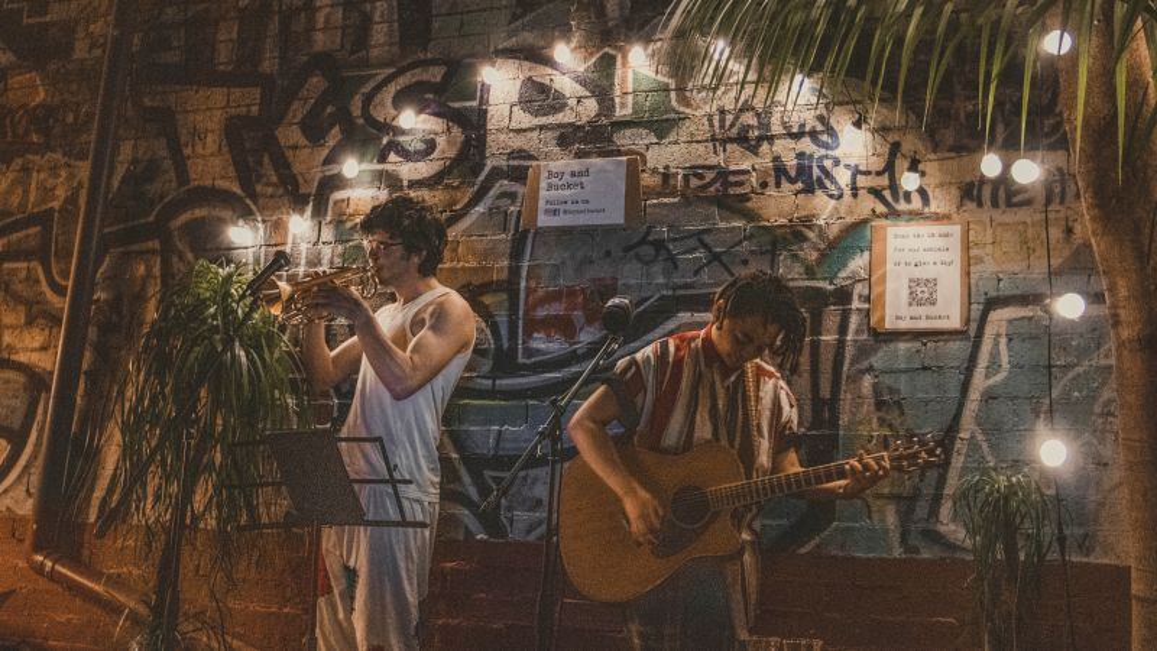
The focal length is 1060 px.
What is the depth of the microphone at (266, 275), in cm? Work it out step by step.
Opposite edges: (247, 293), (288, 252)
True size parallel to the image plane ~ 16.2 cm
Apparent size = sqrt((288 - 247)**2 + (293 - 252)**2) = 58 px
Distance from the camera = focal length * true size / apparent size = 1060 * 16.2 / 58 = 296.1 cm
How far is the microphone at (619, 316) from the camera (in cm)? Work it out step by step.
Opposite edges: (618, 295), (618, 336)
True size parallel to the image plane ~ 12.3 cm
Apparent size = 336 - 295 = 41 px
Distance from the camera = focal length * true size / apparent size = 1060 * 12.3 / 41 = 318.0 cm
